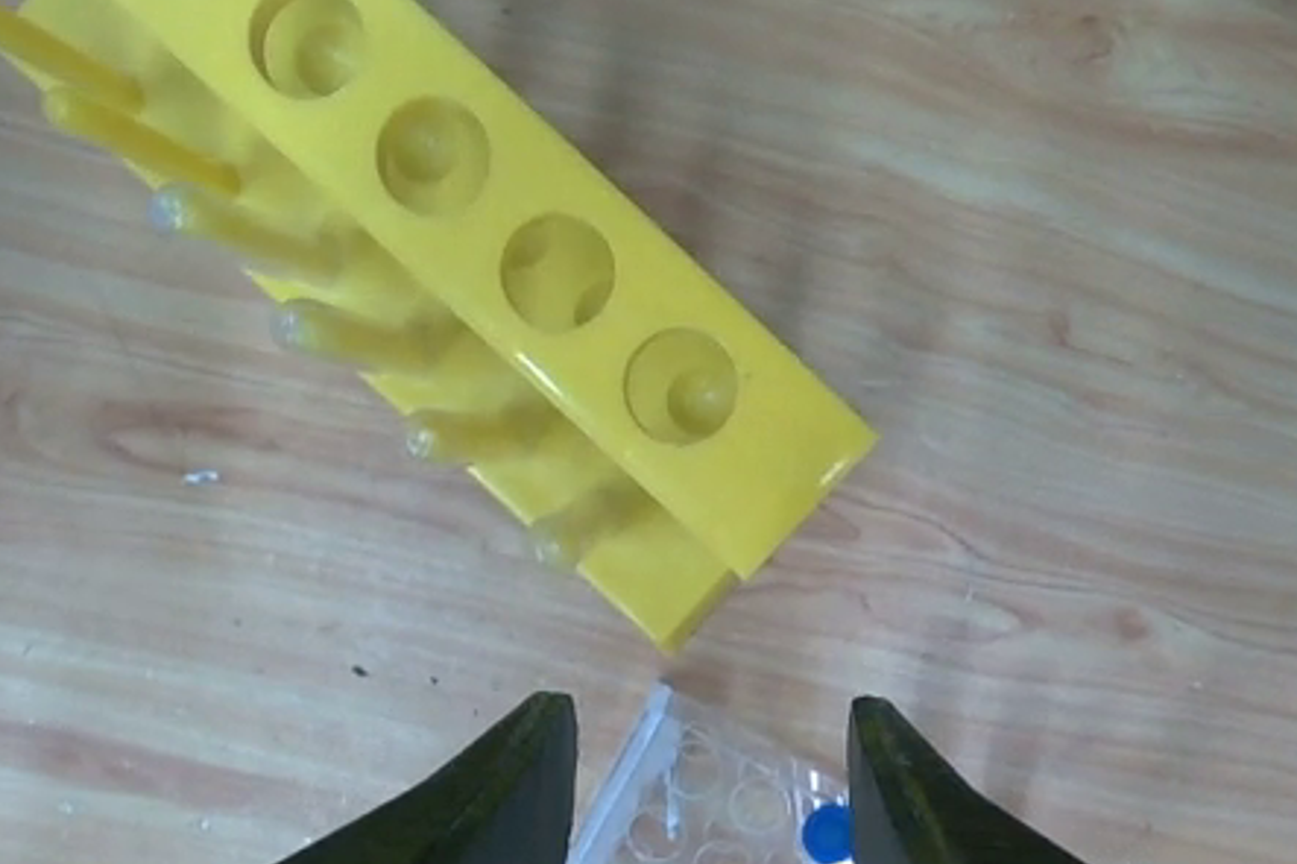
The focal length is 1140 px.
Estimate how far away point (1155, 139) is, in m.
0.302
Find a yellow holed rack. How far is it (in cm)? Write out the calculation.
Pixel: (212, 36)
Edges: (273, 328), (501, 84)
Span in the image = sqrt((501 - 273)^2 + (328 - 84)^2) = 334 px
Real span ≈ 6.4 cm
Distance = focal length * real span / span in the image = 1140 * 6.4 / 334 = 21.8 cm
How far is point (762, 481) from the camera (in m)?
0.220
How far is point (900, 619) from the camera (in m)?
0.315
